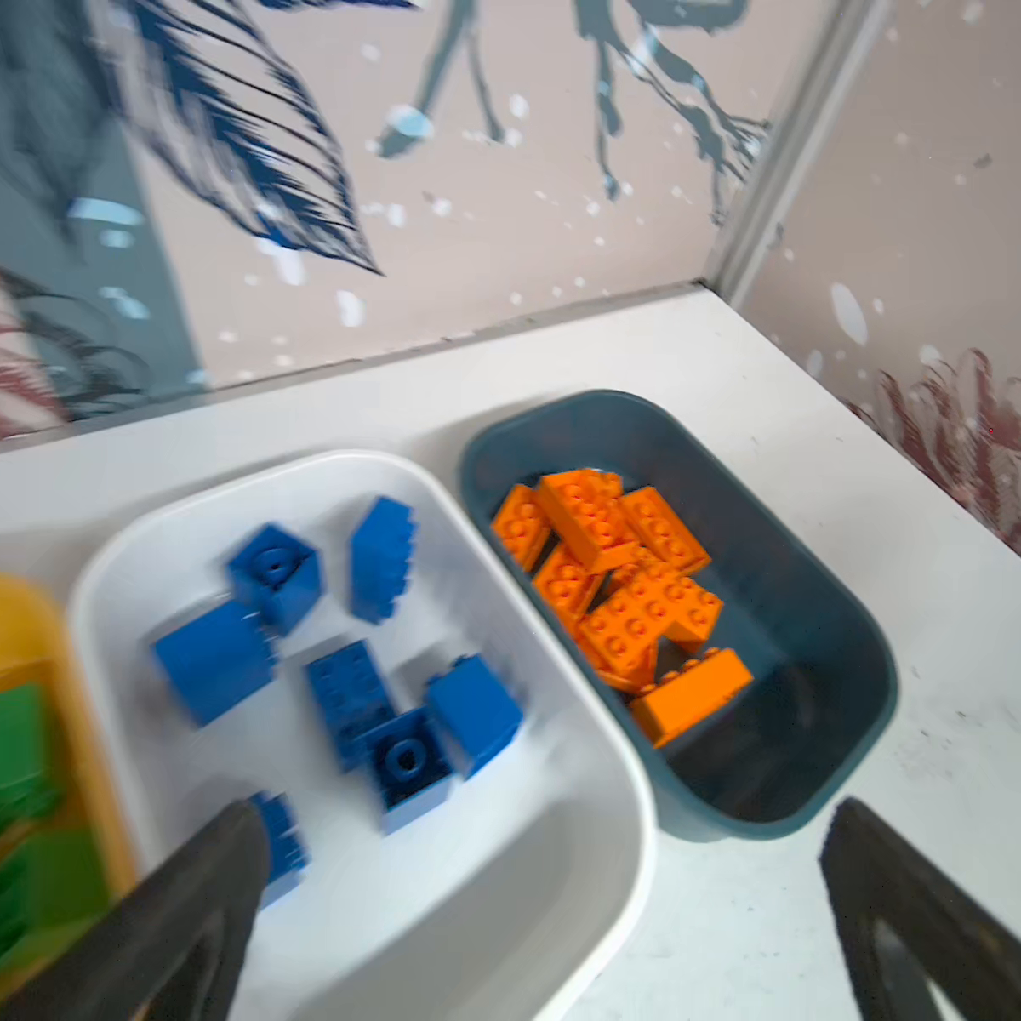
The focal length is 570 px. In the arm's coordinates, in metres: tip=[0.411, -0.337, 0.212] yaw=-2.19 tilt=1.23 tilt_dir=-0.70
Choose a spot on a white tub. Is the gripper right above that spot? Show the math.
White tub: at (521, 884)
Spot straight below the gripper: (435, 976)
Error right in the image ≈ 0.035 m
Error up in the image ≈ 0.031 m
Image right, in the arm's axes = (cos(yaw), sin(yaw)) = (cos(-2.19), sin(-2.19)) = (-0.580, -0.814)
Image up, in the arm's axes = (-sin(yaw), cos(yaw)) = (0.814, -0.580)
Move = error right × image right + error up × image up = 0.035 × (-0.580, -0.814) + 0.031 × (0.814, -0.580) = (0.005, -0.046) m
Target = tip + move = (0.411, -0.337) + (0.005, -0.046) = (0.416, -0.383) m
Length of the move = √(0.005² + (-0.046)²) = 0.046 m
Lined up (within 0.02 m)? 0.046 ≥ 0.02, so no
